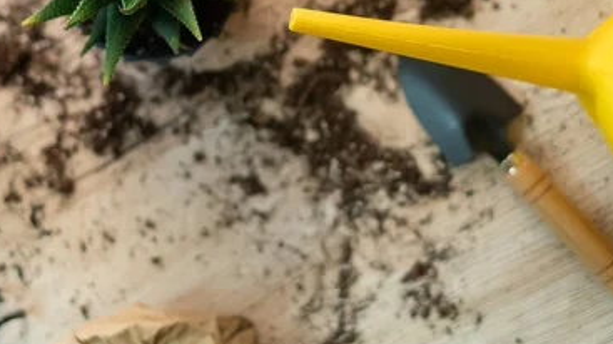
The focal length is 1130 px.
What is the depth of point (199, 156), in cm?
71.2
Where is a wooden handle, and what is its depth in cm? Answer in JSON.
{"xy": [577, 229], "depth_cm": 66.5}
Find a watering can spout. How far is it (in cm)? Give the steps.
Position in the image: (456, 45)
Opposite edges: (289, 22), (580, 65)
Size in the image = sqrt((580 - 289)**2 + (65 - 22)**2) = 294 px
Physical size ~ 15.4 cm
Distance from the camera = focal length * physical size / size in the image = 1130 * 15.4 / 294 = 59.2 cm
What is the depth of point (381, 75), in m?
0.70
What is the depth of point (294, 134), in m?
0.71
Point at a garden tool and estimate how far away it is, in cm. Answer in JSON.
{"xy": [496, 134], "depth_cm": 67.8}
